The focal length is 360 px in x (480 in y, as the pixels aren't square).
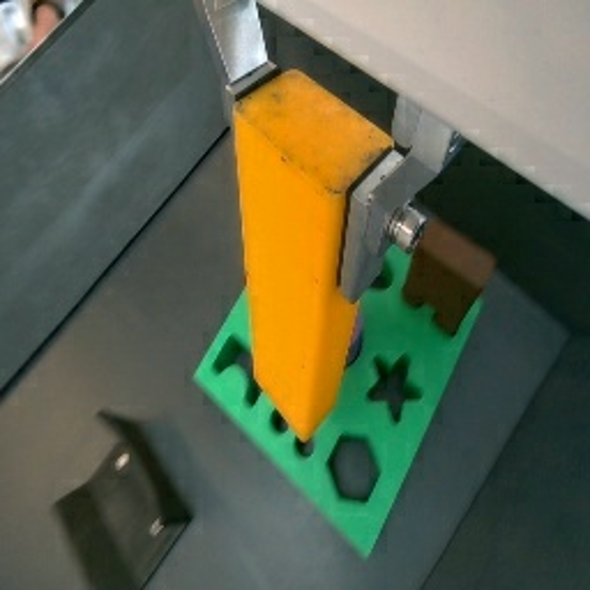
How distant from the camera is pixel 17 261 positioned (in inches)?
19.02

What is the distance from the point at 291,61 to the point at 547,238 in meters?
0.38

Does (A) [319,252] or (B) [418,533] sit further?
(B) [418,533]

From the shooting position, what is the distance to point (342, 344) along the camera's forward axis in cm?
19.7

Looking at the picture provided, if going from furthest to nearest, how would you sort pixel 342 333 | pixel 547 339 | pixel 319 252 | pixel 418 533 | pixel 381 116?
pixel 381 116, pixel 547 339, pixel 418 533, pixel 342 333, pixel 319 252

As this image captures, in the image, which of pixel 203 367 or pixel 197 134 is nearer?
pixel 203 367

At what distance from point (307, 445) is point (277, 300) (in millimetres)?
266

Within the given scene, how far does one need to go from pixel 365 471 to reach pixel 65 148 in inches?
19.64

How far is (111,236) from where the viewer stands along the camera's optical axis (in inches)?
20.52

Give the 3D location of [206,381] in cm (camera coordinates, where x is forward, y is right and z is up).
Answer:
(40.7, -9.3, -7.3)

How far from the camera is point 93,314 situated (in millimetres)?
514

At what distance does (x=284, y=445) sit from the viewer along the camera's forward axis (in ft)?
1.23

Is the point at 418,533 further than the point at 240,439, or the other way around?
the point at 240,439

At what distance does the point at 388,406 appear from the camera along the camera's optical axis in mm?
406

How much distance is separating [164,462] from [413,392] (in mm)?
300

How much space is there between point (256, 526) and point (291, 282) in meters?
0.32

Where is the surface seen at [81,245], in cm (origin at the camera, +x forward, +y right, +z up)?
(50.8, -29.4, 5.3)

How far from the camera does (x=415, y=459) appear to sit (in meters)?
0.40

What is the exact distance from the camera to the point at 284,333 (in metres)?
0.19

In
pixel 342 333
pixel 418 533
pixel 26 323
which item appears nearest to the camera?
pixel 342 333

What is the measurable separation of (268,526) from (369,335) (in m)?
0.20

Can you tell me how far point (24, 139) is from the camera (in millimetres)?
470

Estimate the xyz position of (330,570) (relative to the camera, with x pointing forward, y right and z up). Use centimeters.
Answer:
(37.8, 4.5, -21.9)
